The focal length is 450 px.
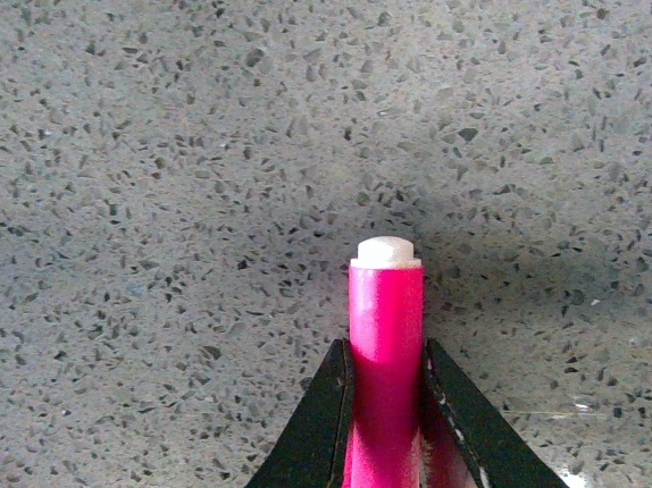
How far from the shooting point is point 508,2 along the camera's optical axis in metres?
0.09

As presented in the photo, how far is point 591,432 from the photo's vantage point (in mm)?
96

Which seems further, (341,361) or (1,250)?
(1,250)

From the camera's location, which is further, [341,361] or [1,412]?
[1,412]

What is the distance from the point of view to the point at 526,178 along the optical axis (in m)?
0.10

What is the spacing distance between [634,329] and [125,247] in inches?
4.52

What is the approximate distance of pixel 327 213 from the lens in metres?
0.10

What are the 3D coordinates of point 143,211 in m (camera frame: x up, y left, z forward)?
(0.007, 0.042, 0.105)

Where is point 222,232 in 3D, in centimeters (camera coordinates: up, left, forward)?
(0.3, 2.4, 10.3)

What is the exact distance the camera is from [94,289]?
0.11m

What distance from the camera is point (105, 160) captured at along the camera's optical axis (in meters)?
0.11

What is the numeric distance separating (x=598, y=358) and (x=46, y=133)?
0.443 feet

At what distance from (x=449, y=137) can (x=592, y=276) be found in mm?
43

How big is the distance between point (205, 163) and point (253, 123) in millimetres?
14

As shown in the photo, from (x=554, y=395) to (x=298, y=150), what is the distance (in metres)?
0.08

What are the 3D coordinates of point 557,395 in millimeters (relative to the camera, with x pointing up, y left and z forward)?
(-33, -51, 97)

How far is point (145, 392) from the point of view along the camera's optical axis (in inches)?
4.23

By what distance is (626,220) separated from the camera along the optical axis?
0.09m

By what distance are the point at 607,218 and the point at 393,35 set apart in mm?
60

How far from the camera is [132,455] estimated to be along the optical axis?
109 millimetres
